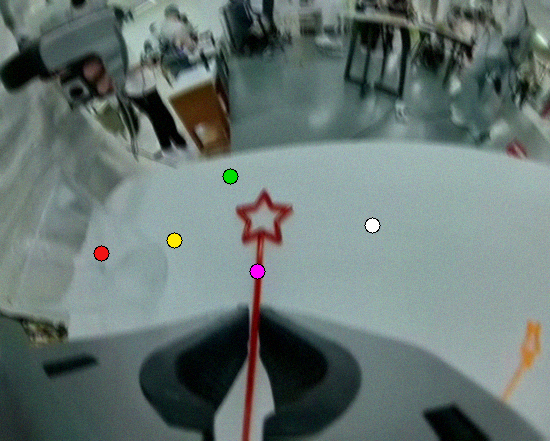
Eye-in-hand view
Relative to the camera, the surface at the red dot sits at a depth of 0.142 metres.
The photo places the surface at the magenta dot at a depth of 0.124 metres.
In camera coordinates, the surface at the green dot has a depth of 0.165 metres.
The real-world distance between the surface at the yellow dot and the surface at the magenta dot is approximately 0.084 metres.
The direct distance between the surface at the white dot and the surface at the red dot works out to 0.277 metres.
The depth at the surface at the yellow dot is 0.143 metres.
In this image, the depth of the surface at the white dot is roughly 0.128 metres.
